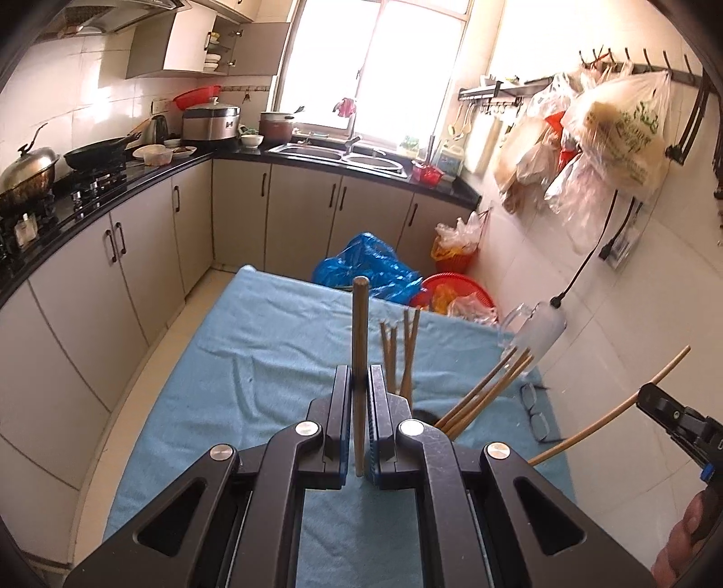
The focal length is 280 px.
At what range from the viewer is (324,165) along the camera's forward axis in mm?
1236

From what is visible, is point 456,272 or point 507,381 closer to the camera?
point 507,381

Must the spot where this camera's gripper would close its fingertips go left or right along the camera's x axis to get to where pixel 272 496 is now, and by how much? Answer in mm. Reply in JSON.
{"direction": "left", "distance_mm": 21}

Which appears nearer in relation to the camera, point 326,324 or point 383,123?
point 326,324

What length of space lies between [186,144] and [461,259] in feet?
5.11

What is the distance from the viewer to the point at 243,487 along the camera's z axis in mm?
63

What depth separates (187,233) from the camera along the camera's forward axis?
47.16 inches

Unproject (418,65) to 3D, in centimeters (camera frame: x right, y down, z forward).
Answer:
(38.8, -155.4, 131.1)

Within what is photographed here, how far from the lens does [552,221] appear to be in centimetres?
70.7

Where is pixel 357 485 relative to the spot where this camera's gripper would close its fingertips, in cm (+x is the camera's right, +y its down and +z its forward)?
(-0.2, 19.6, 16.6)

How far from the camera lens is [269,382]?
1.254 ft

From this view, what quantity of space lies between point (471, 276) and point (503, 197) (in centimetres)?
43.7

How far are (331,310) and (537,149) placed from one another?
83.9cm

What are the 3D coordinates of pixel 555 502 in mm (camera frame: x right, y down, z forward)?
(48, 49, 41)

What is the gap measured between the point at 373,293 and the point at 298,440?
680 mm

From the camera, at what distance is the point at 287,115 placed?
1.35 m

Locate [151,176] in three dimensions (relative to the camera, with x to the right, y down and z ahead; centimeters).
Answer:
(-82.7, -49.5, 78.7)

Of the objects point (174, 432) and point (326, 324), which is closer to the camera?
point (174, 432)

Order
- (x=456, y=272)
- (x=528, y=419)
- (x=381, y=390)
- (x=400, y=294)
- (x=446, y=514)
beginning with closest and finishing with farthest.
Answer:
(x=446, y=514)
(x=381, y=390)
(x=528, y=419)
(x=400, y=294)
(x=456, y=272)

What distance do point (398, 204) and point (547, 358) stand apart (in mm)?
1004

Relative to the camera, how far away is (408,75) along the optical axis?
4.479 feet

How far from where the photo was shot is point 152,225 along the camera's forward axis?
88.2 centimetres

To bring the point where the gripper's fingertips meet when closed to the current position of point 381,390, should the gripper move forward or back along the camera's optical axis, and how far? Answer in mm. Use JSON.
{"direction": "back", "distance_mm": 29}

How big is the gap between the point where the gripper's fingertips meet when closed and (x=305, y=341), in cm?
34.7

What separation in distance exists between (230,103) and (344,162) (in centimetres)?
100.4

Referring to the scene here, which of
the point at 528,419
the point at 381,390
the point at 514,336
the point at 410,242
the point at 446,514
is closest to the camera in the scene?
the point at 446,514

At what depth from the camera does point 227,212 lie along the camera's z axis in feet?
4.59
